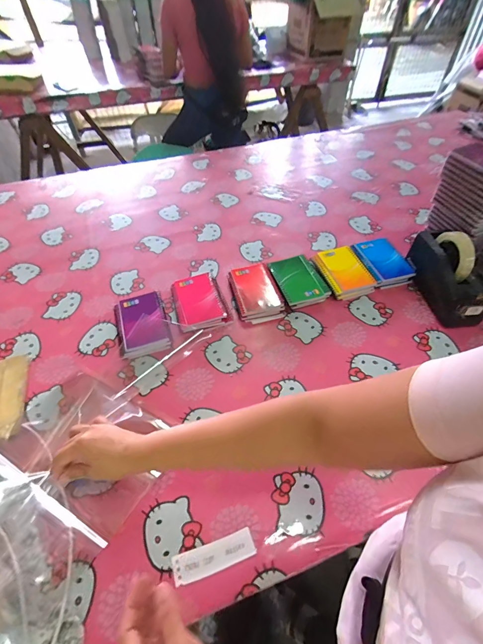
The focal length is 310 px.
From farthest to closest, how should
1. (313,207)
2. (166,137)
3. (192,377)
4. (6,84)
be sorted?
1. (166,137)
2. (6,84)
3. (313,207)
4. (192,377)

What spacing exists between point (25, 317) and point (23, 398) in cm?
20.1

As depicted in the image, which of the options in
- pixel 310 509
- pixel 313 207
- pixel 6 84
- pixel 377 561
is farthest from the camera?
pixel 6 84

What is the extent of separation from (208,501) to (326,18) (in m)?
2.618

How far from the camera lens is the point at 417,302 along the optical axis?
682 mm

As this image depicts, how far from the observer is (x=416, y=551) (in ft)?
0.735

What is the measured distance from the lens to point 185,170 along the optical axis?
41.43 inches

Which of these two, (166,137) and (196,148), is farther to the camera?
(196,148)

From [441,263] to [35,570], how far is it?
838 mm

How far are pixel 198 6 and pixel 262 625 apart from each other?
2309 millimetres

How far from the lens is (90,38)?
1.937 metres

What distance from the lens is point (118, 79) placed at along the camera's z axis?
210.8 centimetres

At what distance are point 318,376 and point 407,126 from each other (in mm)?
1185

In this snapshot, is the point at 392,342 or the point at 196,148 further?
the point at 196,148

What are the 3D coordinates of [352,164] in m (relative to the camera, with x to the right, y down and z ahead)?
(0.383, -0.547, 1.090)

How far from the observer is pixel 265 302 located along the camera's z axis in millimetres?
659

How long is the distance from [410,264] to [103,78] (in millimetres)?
2344

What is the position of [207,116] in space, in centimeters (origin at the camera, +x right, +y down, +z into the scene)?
(-17.8, -109.6, 167.3)

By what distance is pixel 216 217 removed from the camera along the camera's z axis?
883 mm

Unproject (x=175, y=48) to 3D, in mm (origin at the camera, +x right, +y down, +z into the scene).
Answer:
(-309, -1274, 1464)

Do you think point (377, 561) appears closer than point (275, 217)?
Yes

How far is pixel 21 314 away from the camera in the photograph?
669mm

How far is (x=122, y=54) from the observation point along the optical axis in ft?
6.582
